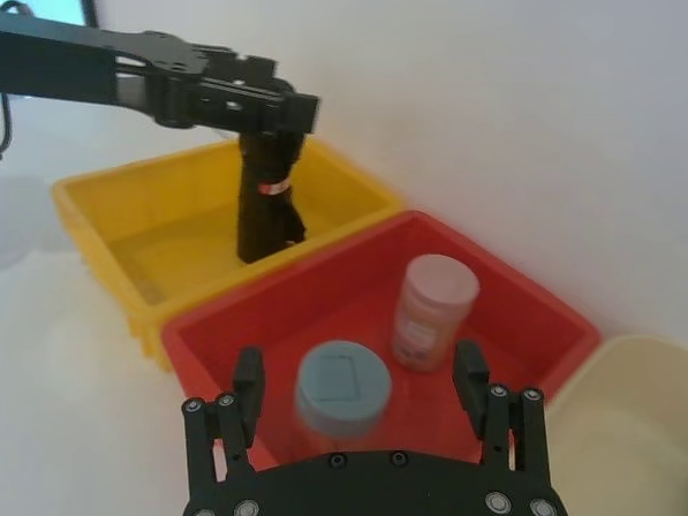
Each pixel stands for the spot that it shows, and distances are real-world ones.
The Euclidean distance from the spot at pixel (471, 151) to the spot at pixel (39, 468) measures 0.366 m.
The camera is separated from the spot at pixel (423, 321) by 0.307 m.
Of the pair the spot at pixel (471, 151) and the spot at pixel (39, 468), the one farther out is the spot at pixel (471, 151).
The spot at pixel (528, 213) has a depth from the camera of 0.349 m.
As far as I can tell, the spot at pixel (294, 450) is 0.288 m from the camera.
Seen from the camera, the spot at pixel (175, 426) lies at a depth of 0.290 m.
